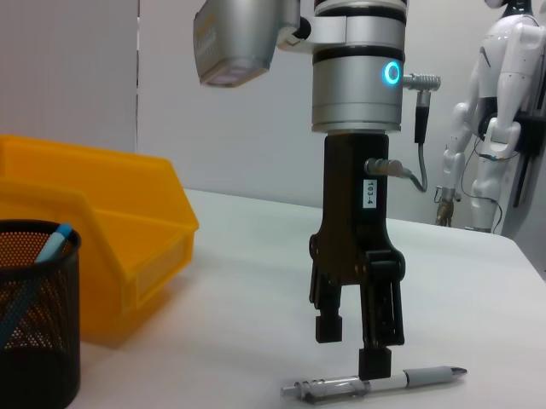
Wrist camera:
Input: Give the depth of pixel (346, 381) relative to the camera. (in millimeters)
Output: Estimated at 367 millimeters.
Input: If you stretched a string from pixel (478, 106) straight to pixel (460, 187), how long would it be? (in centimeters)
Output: 40.3 centimeters or so.
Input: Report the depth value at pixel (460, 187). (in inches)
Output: Around 91.5 inches.
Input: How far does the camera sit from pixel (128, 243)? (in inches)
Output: About 20.3 inches.
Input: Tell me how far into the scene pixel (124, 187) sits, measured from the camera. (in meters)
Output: Its depth is about 0.508 meters.
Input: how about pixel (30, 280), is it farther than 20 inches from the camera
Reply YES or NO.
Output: NO
